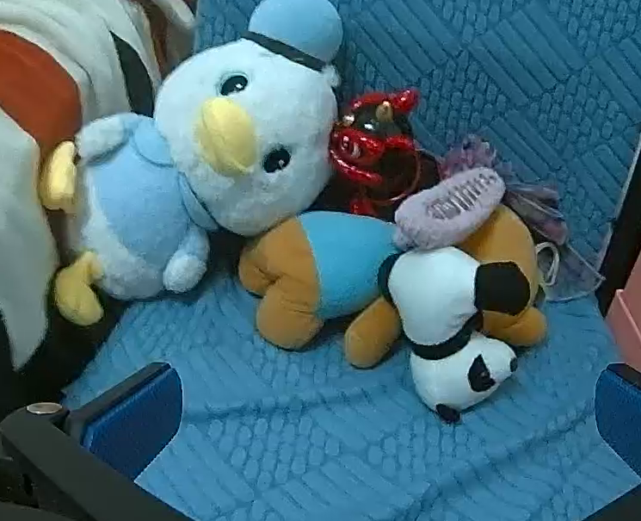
[request] Compute the depth of the blue chair seat at pixel (x=396, y=444) in camera coordinates. (in mm) Say it as you would aloud.
[reply] four hundred eleven millimetres
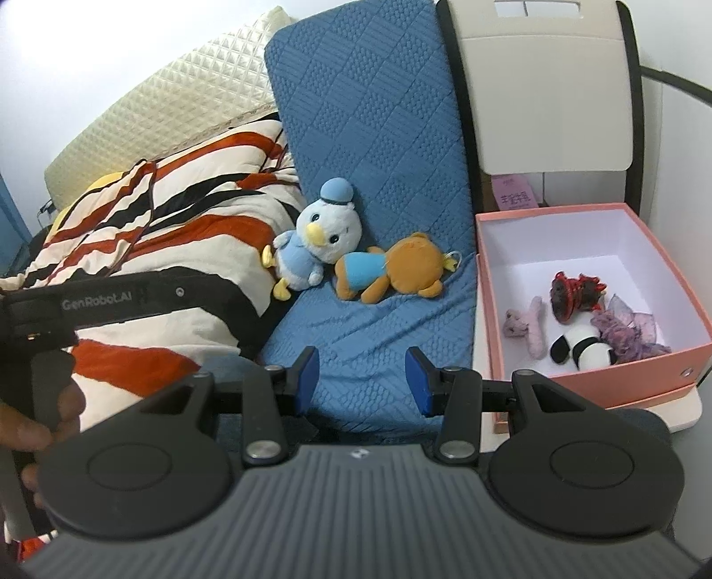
[request] Compute the depth of the small pink toy at pixel (x=529, y=325) in camera coordinates. (in mm) Say it as you would aloud.
[reply] four hundred forty-four millimetres
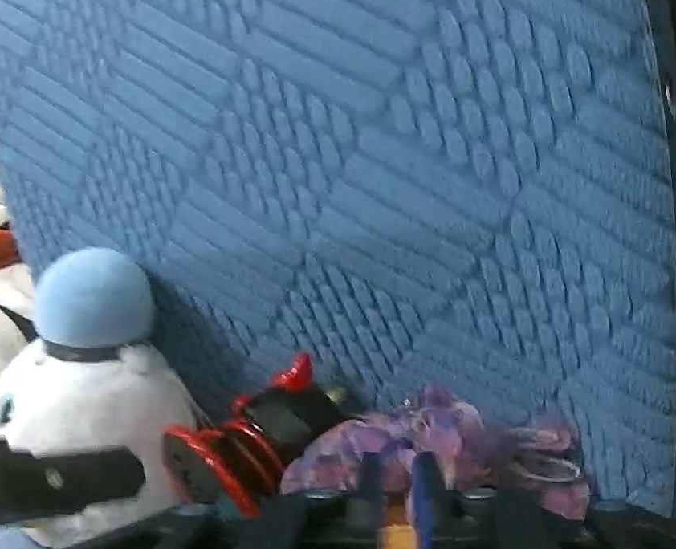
[request] Compute the depth of the duck at pixel (x=91, y=375) in camera coordinates. (in mm) Say it as you would aloud.
[reply] two hundred seventy-five millimetres
